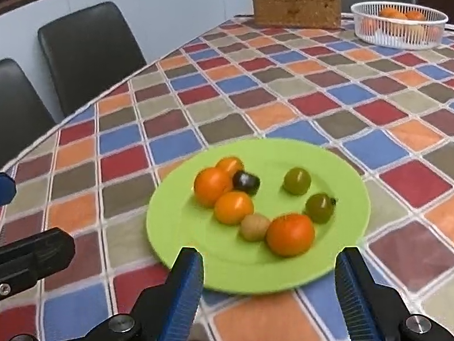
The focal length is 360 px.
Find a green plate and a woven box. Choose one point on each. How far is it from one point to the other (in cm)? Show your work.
Green plate: at (236, 266), depth: about 28.7 cm
Woven box: at (316, 9), depth: about 92.2 cm
Offset across the image: about 53.4 cm
Depth offset = 92.2 - 28.7 = 63.5 cm
Straight-line distance = sqrt(offset across the image^2 + depth offset^2) = sqrt(53.4^2 + 63.5^2) = 83.0 cm
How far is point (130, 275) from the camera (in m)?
0.295
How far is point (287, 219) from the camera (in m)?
0.293
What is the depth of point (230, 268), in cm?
28.5
